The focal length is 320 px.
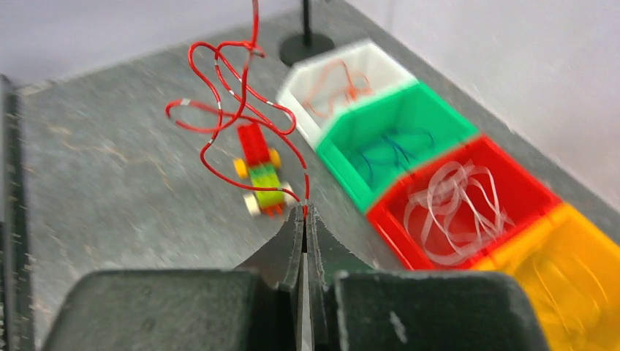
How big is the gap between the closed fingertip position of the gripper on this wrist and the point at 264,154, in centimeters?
26.4

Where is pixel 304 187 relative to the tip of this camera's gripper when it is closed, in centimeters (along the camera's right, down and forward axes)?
(-0.4, -0.1, 30.4)

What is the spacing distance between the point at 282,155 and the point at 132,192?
22.2 cm

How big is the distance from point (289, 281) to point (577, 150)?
1.799ft

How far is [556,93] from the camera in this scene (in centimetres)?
44.4

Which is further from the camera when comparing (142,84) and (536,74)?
(142,84)

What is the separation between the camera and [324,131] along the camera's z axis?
44.5 cm

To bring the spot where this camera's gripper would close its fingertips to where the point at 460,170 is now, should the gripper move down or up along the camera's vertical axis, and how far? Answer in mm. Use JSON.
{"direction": "up", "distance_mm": 24}

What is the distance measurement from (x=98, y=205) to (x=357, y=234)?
1.183 ft

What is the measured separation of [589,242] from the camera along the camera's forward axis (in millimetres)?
330

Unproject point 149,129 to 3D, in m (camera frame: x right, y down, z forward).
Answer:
(-0.263, -0.076, 0.520)

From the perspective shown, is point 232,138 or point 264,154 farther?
point 232,138

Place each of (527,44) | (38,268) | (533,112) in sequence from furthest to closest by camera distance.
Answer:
(533,112) > (527,44) > (38,268)

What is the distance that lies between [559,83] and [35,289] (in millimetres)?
726

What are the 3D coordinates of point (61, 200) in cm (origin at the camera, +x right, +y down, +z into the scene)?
(-35.0, 3.5, 44.2)

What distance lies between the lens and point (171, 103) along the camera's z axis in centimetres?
55.6

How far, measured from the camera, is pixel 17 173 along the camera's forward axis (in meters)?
0.473

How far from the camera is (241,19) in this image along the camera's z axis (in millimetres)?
760

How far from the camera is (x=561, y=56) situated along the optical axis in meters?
0.420

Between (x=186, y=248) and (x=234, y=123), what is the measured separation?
22.0cm

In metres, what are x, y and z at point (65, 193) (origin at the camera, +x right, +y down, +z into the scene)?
(-0.349, 0.025, 0.450)

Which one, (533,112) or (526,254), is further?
(533,112)

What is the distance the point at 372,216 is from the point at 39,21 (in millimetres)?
692

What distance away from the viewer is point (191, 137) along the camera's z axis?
1.671 feet

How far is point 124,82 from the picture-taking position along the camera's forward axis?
1.929ft

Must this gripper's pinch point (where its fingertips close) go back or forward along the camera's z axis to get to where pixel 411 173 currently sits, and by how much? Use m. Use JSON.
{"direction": "forward", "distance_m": 0.220}

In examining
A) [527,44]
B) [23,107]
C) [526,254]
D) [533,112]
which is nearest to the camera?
[526,254]
